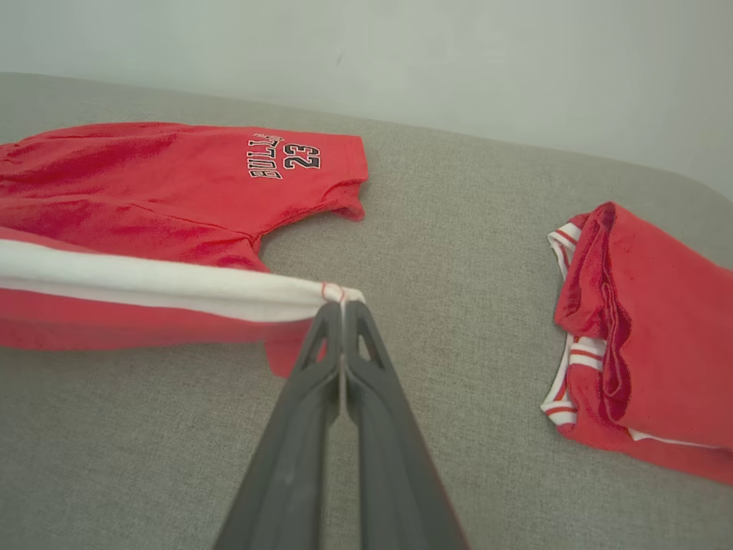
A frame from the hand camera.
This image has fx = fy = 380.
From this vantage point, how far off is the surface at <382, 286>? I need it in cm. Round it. 27
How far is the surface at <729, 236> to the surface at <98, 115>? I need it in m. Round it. 0.65
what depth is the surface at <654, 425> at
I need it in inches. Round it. 8
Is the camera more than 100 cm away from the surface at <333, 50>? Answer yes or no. no
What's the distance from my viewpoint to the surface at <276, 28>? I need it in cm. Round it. 53
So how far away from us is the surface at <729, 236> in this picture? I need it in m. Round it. 0.35
